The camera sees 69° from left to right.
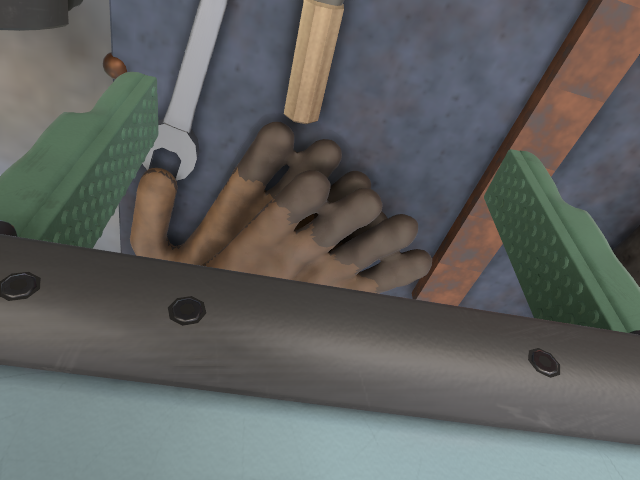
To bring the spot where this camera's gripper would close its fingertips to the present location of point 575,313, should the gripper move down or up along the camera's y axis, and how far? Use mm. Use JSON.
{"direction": "down", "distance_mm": 49}

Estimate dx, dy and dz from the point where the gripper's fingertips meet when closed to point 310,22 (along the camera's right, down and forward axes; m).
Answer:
(-0.009, -0.077, 0.082)

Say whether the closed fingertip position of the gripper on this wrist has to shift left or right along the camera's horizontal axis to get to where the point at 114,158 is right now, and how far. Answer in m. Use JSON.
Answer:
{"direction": "left", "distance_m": 0.054}

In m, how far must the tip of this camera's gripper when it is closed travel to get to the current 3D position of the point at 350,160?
0.158

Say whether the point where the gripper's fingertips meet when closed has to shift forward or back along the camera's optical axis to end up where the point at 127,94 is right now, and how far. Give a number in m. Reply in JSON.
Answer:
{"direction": "back", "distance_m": 0.026}

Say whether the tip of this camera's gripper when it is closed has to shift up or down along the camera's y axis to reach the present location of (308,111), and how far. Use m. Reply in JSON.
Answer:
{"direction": "up", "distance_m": 0.041}

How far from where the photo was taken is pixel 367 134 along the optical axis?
0.961ft

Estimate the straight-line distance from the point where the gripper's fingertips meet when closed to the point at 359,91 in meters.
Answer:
0.139

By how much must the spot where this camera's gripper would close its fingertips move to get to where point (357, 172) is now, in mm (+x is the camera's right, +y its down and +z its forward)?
(20, -12, 148)

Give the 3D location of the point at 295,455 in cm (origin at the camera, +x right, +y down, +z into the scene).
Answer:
(-0.3, 2.3, 4.8)

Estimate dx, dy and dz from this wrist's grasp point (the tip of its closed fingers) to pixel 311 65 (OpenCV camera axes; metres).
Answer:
(-0.009, -0.061, 0.095)

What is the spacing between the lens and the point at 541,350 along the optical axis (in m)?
0.068

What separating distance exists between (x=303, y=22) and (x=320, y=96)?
0.040 metres

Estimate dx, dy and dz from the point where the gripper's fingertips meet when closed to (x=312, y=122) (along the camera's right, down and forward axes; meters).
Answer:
(-0.009, -0.037, 0.121)

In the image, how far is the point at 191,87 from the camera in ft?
0.878

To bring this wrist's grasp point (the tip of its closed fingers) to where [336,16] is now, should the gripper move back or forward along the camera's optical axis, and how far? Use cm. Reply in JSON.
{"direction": "forward", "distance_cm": 8.2}

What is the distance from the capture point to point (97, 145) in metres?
0.105

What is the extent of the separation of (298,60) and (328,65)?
0.016m

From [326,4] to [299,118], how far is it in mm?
61

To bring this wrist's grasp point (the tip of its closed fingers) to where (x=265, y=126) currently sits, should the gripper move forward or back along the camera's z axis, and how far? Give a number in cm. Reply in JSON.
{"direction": "forward", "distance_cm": 12.6}
